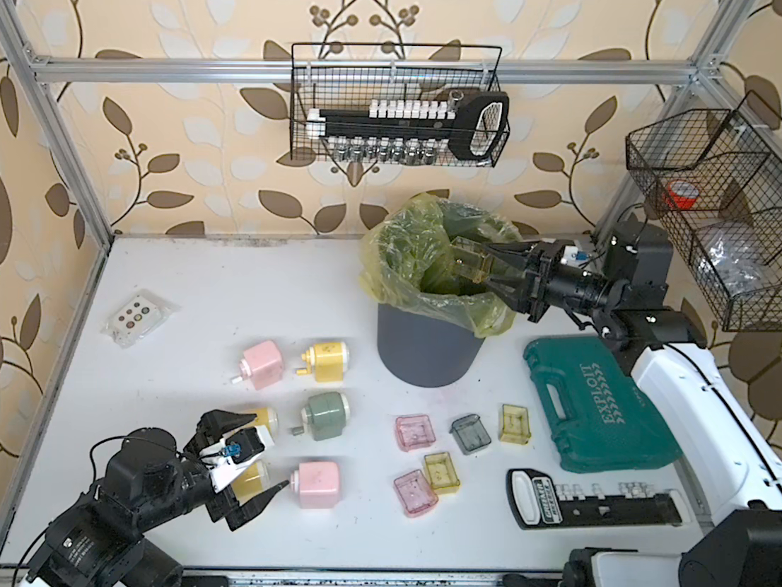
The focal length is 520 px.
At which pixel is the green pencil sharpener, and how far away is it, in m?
(324, 414), 0.866 m
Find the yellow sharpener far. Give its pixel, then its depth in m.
(325, 362), 0.944 m
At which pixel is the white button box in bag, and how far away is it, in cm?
(140, 312), 105.1 cm
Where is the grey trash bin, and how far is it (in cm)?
(417, 355), 100.2 cm
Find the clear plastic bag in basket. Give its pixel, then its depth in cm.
(737, 262), 71.2 cm
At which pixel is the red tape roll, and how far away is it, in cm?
(680, 195), 81.9 cm
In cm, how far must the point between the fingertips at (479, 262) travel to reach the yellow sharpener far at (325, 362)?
34.1
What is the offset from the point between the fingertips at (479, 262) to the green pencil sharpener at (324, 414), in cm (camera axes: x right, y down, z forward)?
-22.2, 24.8, 11.8
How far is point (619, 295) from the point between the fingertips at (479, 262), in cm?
19.3
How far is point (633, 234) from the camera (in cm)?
59.3
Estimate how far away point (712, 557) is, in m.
0.434
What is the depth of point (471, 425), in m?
0.930
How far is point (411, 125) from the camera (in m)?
0.863
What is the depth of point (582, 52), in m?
0.917
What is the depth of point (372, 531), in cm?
83.1
